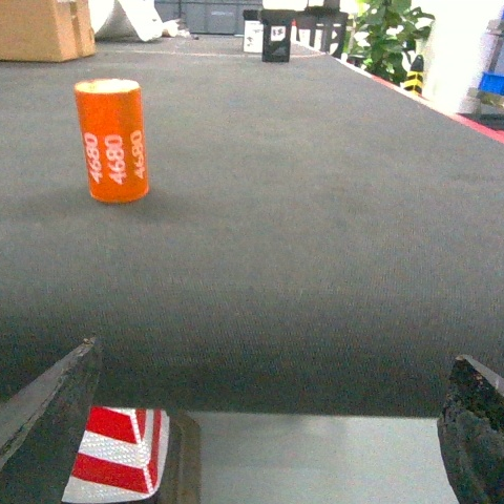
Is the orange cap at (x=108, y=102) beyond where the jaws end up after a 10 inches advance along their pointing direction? no
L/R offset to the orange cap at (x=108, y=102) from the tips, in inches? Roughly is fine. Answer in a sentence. Lining my fingers up with the orange cap at (x=108, y=102) takes a sideways move of 3 inches to the left.
